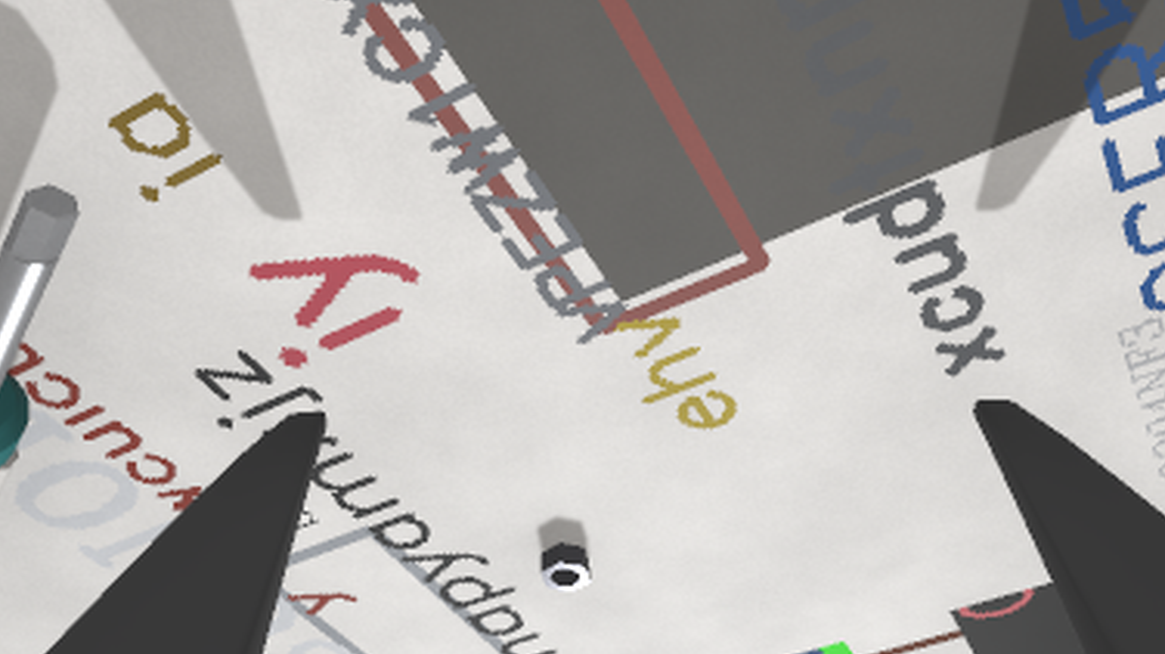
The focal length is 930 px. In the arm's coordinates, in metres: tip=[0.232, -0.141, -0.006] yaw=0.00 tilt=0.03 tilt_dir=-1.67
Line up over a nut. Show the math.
Nut: at (565, 568)
Spot straight below the gripper: (643, 341)
Gap right in the image ≈ -0.016 m
Gap up in the image ≈ -0.067 m
Image right, in the arm's axes = (cos(yaw), sin(yaw)) = (cos(0.00), sin(0.00)) = (1.000, 0.000)
Image up, in the arm's axes = (-sin(yaw), cos(yaw)) = (0.000, 1.000)
Move = gap right × image right + gap up × image up = -0.016 × (1.000, 0.000) + (-0.067) × (0.000, 1.000) = (-0.016, -0.067) m
Target = tip + move = (0.232, -0.141) + (-0.016, -0.067) = (0.216, -0.208) m
Length of the move = √((-0.016)² + (-0.067)²) = 0.069 m
Lined up to begin with (within 0.02 m)? 0.069 ≥ 0.02, so no
